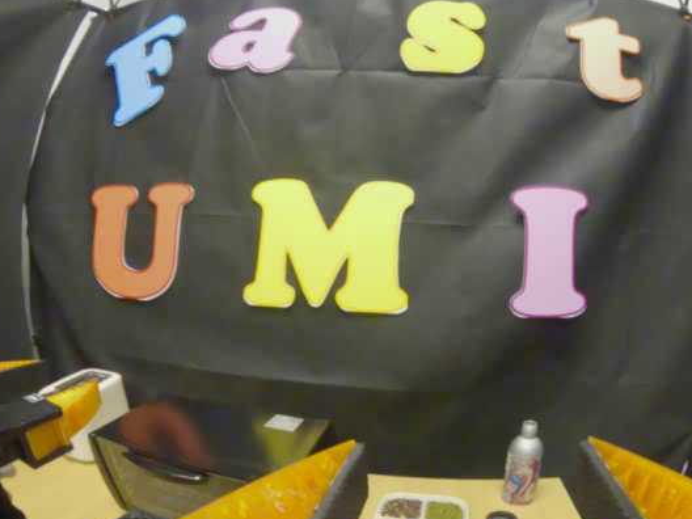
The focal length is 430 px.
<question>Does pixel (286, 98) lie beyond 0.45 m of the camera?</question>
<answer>Yes</answer>
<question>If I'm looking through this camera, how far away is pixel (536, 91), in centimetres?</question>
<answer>82.3 cm</answer>
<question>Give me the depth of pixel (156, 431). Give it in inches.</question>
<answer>21.9 in</answer>
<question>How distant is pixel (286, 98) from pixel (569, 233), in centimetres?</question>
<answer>73.5 cm</answer>
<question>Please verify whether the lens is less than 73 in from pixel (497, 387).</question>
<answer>Yes</answer>
